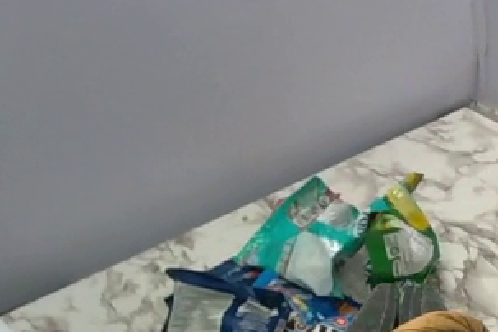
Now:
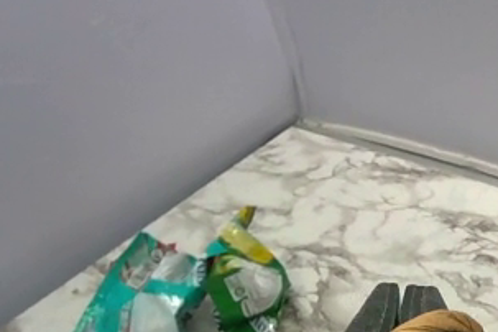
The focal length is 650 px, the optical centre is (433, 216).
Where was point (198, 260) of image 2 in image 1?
[361, 213]
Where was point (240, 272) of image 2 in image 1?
[399, 232]
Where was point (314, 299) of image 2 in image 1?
[459, 276]
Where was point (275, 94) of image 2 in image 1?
[456, 73]
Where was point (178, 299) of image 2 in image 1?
[337, 245]
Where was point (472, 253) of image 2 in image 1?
out of view
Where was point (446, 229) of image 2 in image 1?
out of view
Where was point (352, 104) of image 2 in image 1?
out of view
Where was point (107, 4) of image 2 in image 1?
out of view
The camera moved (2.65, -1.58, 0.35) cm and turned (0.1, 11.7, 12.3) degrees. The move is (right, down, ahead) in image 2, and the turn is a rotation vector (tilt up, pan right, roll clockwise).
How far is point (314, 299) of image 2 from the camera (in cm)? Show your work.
Same point in image 1: (459, 276)
Lens distortion: small
With the camera's turn undone = (459, 276) rotated by (-0.1, -11.7, -12.3) degrees = (339, 285)
Shift in x = 339 - 314 = 25 px
Pixels from centre = 339 - 433 = -94 px
Depth = (focal length · move right - pixels from centre · move ahead) / shift = (650 · 2.65 - (-94) · 0.35) / 25 = (1722.5 - (-32.9)) / 25 = 1755.4 / 25 = 70.2 cm
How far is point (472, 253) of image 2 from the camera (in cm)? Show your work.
Same point in image 1: out of view, so can't triangulate
Depth by eye ≈ 72.6 cm
